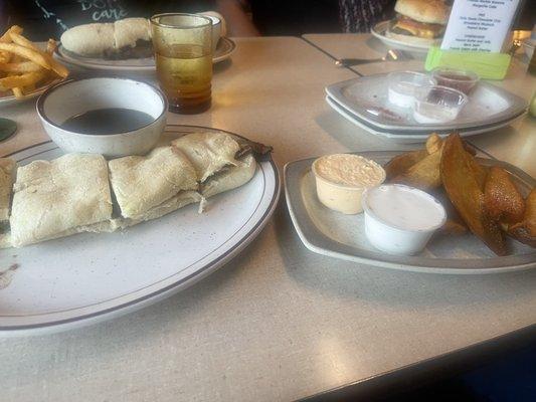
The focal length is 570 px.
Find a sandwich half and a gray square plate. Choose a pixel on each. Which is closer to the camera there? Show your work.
Sandwich half: at (60, 198), depth ~ 41.4 cm
Gray square plate: at (376, 96), depth ~ 69.2 cm
Comparison: 41.4 < 69.2
Closer: sandwich half
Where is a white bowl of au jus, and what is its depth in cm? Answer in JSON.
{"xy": [104, 116], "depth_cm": 51.3}
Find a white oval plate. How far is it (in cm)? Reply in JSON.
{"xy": [358, 247], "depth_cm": 42.3}
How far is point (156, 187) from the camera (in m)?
0.436
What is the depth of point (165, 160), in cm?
45.5
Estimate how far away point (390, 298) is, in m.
0.405
